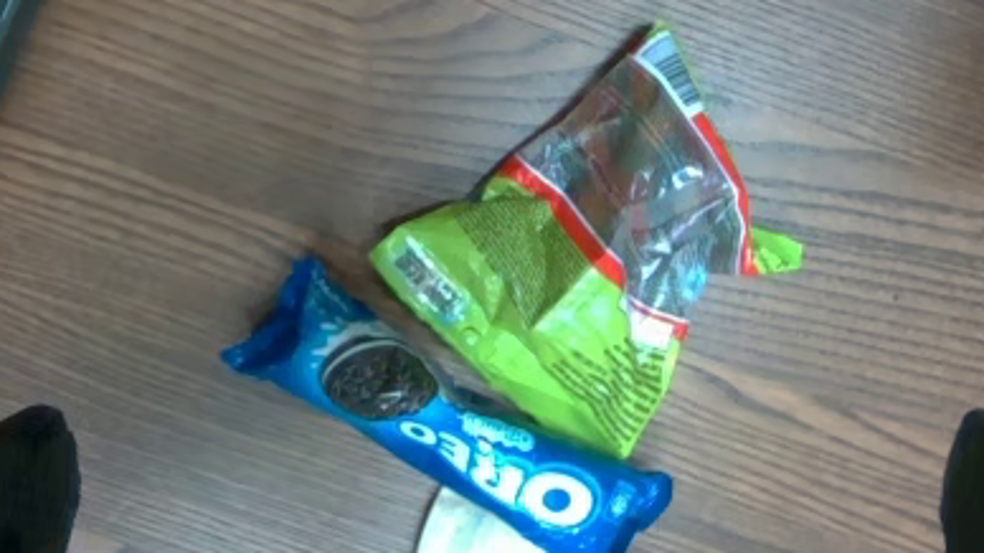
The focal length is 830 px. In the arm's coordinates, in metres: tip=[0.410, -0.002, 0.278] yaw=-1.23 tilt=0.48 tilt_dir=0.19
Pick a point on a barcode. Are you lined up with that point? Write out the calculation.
Barcode: at (660, 57)
Going straight down, the gripper lands at: (446, 256)
Gap right in the image ≈ 0.091 m
Gap up in the image ≈ 0.087 m
Image right, in the arm's axes = (cos(yaw), sin(yaw)) = (cos(-1.23), sin(-1.23)) = (0.334, -0.942)
Image up, in the arm's axes = (-sin(yaw), cos(yaw)) = (0.942, 0.334)
Move = gap right * image right + gap up * image up = 0.091 * (0.334, -0.942) + 0.087 * (0.942, 0.334) = (0.112, -0.057) m
New position = tip + move = (0.410, -0.002) + (0.112, -0.057) = (0.522, -0.059) m
Length of the move = sqrt(0.112^2 + (-0.057)^2) = 0.126 m
Lined up (within 0.02 m)? 0.126 >= 0.02, so no
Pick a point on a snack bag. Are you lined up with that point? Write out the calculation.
Snack bag: at (554, 272)
Going straight down, the gripper lands at: (446, 256)
Gap right in the image ≈ 0.046 m
Gap up in the image ≈ -0.006 m
Image right, in the arm's axes = (cos(yaw), sin(yaw)) = (cos(-1.23), sin(-1.23)) = (0.334, -0.942)
Image up, in the arm's axes = (-sin(yaw), cos(yaw)) = (0.942, 0.334)
Move = gap right * image right + gap up * image up = 0.046 * (0.334, -0.942) + (-0.006) * (0.942, 0.334) = (0.010, -0.045) m
New position = tip + move = (0.410, -0.002) + (0.010, -0.045) = (0.420, -0.047) m
Length of the move = sqrt(0.010^2 + (-0.045)^2) = 0.046 m
Lined up (within 0.02 m)? 0.046 >= 0.02, so no
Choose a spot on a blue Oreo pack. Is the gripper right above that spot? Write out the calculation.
Blue Oreo pack: at (576, 500)
Going straight down, the gripper lands at: (446, 256)
Gap right in the image ≈ 0.056 m
Gap up in the image ≈ -0.100 m
Image right, in the arm's axes = (cos(yaw), sin(yaw)) = (cos(-1.23), sin(-1.23)) = (0.334, -0.942)
Image up, in the arm's axes = (-sin(yaw), cos(yaw)) = (0.942, 0.334)
Move = gap right * image right + gap up * image up = 0.056 * (0.334, -0.942) + (-0.100) * (0.942, 0.334) = (-0.075, -0.086) m
New position = tip + move = (0.410, -0.002) + (-0.075, -0.086) = (0.335, -0.088) m
Length of the move = sqrt((-0.075)^2 + (-0.086)^2) = 0.114 m
Lined up (within 0.02 m)? 0.114 >= 0.02, so no
